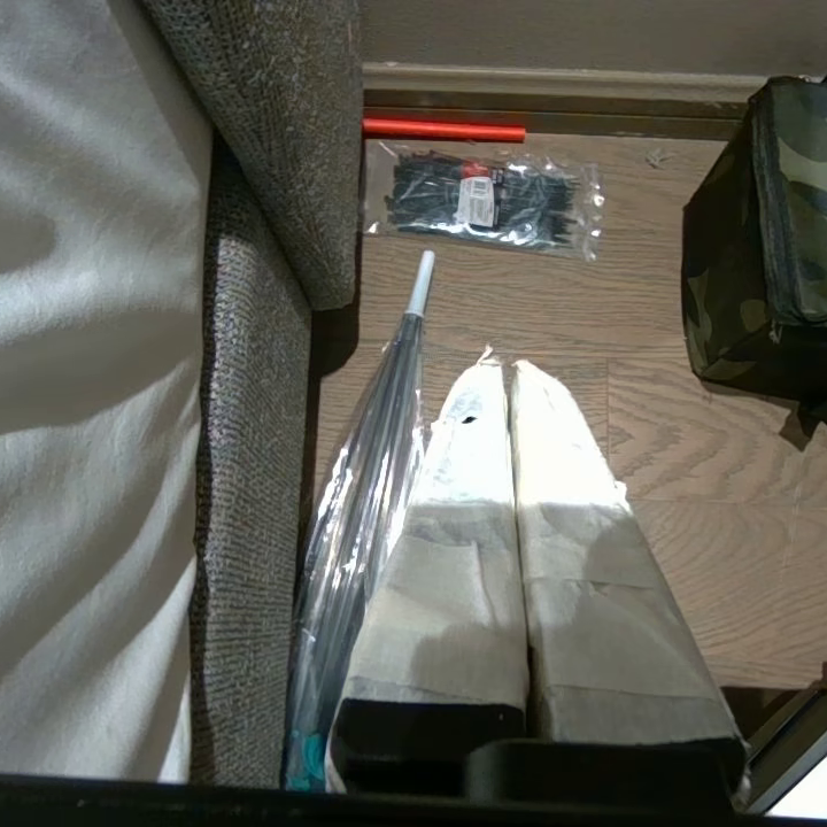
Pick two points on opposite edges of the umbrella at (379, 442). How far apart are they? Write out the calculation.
True size ≈ 46.8 cm
Opposite edges: (283, 775), (434, 255)
Size in the image = √((434 − 283)² + (775 − 255)²) = 541 px
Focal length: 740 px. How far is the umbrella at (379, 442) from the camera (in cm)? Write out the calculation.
Distance from the camera = focal length × true size / size in the image = 740 × 46.8 / 541 = 64.0 cm
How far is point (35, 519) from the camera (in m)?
0.21
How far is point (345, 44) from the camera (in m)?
0.48
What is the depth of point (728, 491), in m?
0.67
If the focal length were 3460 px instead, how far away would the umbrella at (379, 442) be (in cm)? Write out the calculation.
Distance from the camera = focal length × true size / size in the image = 3460 × 46.8 / 541 = 299.3 cm
